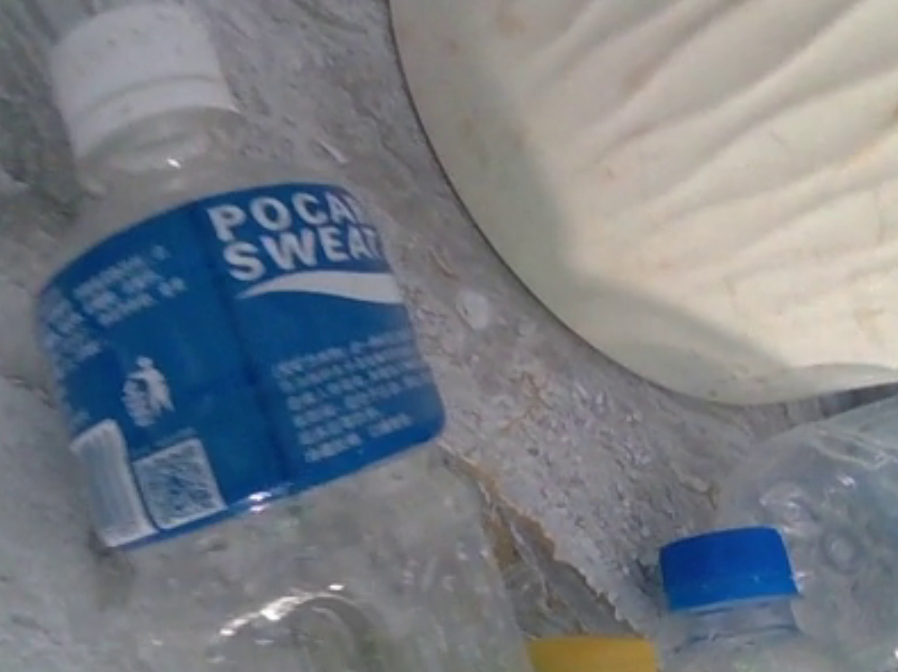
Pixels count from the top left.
Q1. Would a 10 cm slot accommodate the blue label @ (231, 347) widthwise?
A1. Yes.

Q2. If I'm looking through this camera, how far away is the blue-labelled bottle @ (331, 643), in cm? A rough figure will do.
A2. 13

